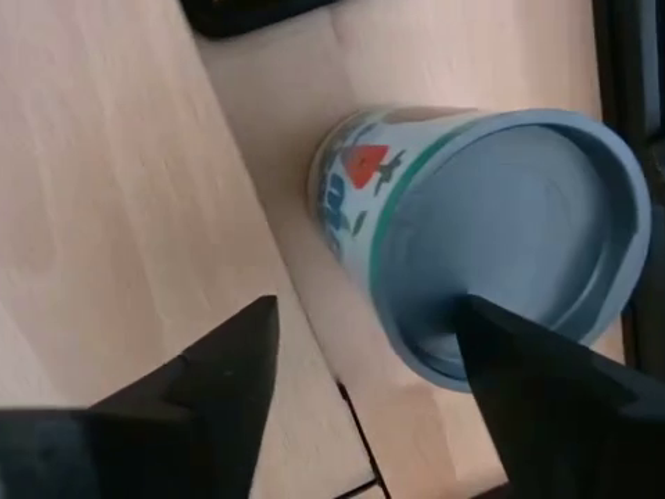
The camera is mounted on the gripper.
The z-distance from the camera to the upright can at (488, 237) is 10 centimetres.
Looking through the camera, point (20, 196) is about 11 centimetres away.
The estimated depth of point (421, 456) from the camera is 22 centimetres.
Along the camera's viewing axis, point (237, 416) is 8 centimetres out.
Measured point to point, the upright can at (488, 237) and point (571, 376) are 4 centimetres apart.
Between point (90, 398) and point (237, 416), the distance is 8 centimetres.
